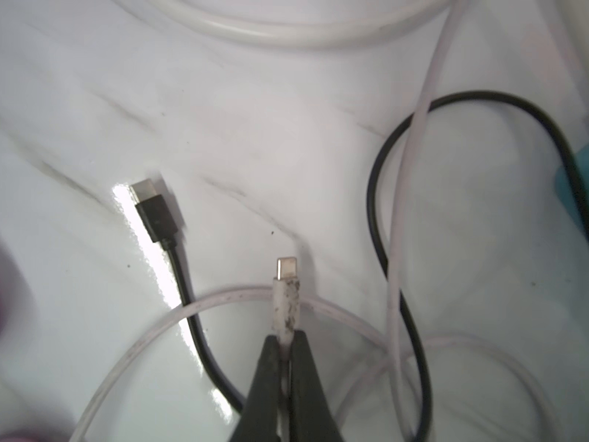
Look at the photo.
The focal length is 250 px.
| the white plug at x=287, y=302 distance to camera | 4 in |
| the surface at x=417, y=136 distance to camera | 4 in |
| the surface at x=522, y=95 distance to camera | 4 in |
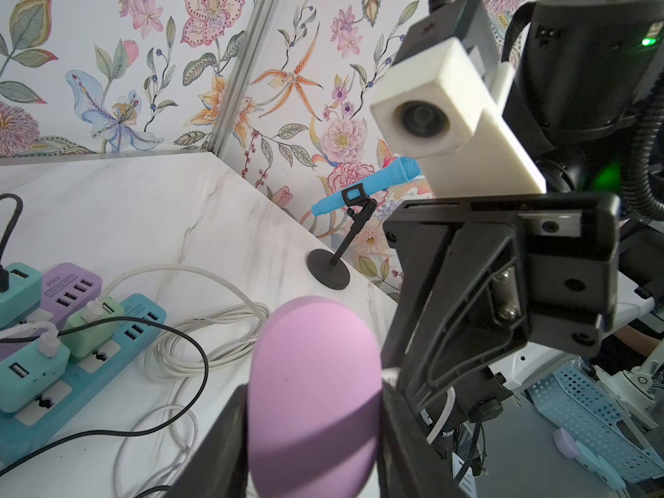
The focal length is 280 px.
| the teal power strip at x=63, y=402 distance to camera | 9 in |
| the surface at x=259, y=266 distance to camera | 21 in |
| the surface at x=557, y=32 distance to camera | 5 in |
